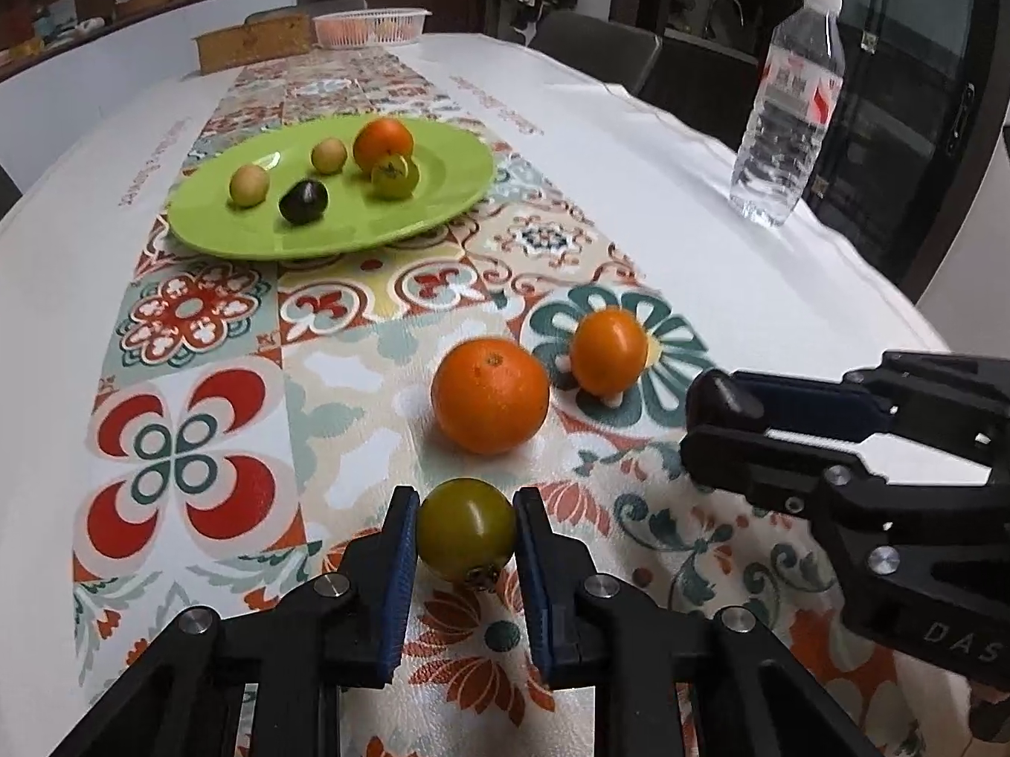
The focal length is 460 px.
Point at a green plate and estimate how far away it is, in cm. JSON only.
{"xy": [442, 214], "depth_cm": 22.1}
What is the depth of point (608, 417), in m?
0.17
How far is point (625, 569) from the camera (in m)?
0.13
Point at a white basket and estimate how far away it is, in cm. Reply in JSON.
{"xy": [371, 24], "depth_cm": 70.2}
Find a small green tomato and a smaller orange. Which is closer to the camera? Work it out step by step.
Small green tomato: pixel (468, 528), depth ≈ 10.6 cm
Smaller orange: pixel (609, 352), depth ≈ 15.9 cm
Compare the depths: 10.6 < 15.9
Closer to the camera: small green tomato
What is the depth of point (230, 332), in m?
0.19
